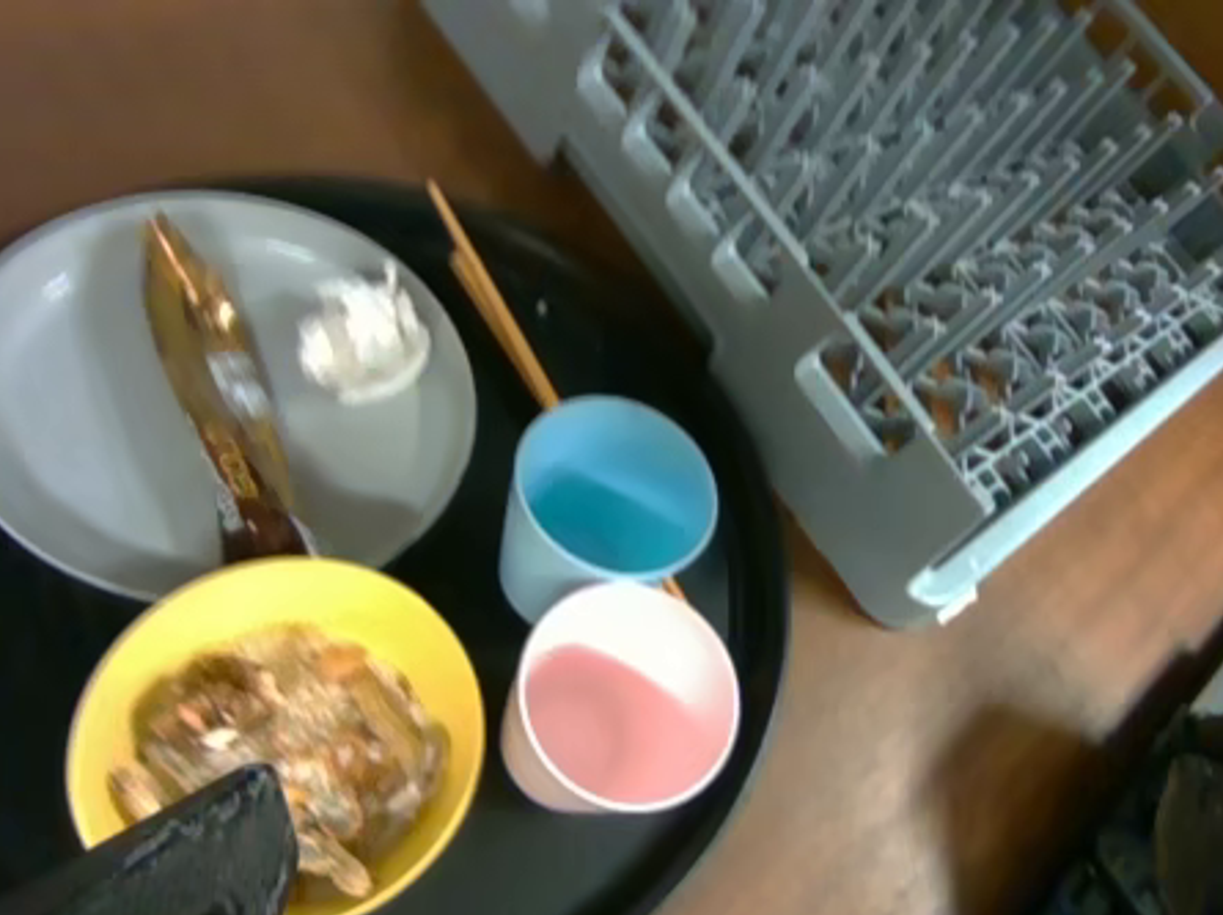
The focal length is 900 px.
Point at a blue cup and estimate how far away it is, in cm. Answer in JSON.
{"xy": [614, 482], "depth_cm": 36.9}
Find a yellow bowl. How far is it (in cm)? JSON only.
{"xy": [333, 594], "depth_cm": 32.1}
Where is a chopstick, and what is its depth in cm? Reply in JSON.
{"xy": [468, 265], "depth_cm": 43.0}
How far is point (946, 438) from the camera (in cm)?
50.9
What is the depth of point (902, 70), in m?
0.549
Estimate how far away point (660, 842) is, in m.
0.365
